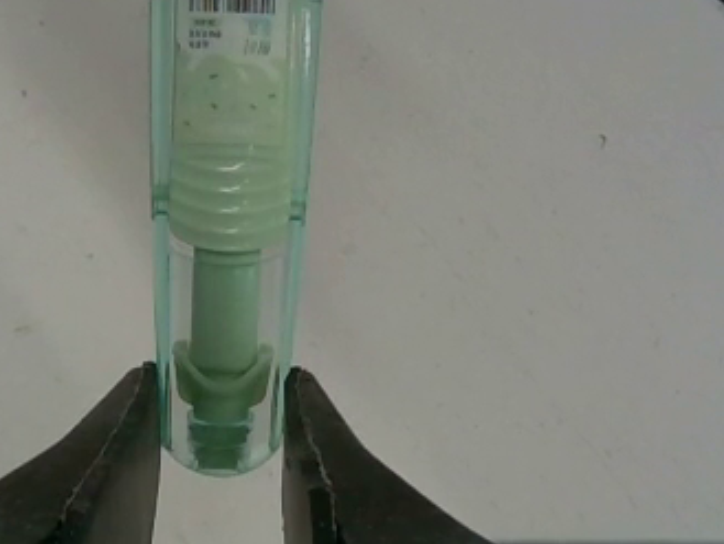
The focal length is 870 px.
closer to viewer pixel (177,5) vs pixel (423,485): pixel (177,5)
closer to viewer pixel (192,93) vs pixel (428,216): pixel (192,93)
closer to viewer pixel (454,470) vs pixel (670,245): pixel (454,470)
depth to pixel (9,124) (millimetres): 385
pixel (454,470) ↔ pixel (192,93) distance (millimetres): 268
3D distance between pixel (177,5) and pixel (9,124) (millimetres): 292
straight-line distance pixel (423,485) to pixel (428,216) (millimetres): 137
